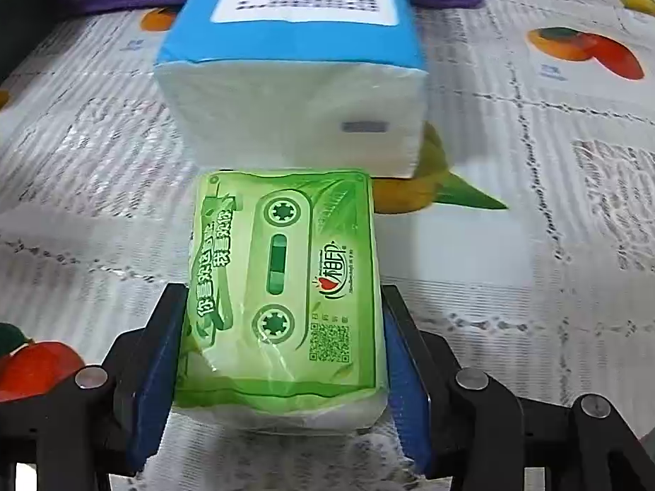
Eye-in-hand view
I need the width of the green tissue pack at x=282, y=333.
It's about 4.9 centimeters across.
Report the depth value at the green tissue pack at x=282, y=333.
Roughly 9.8 centimeters.
